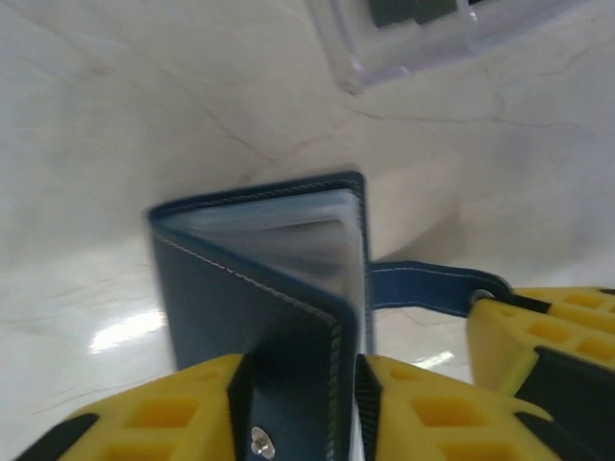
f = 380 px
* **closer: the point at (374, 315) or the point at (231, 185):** point at (231, 185)
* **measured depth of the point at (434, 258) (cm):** 16.3
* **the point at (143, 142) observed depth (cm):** 11.9
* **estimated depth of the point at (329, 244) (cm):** 13.9
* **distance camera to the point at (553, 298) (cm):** 13.0
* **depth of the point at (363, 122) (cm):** 13.5
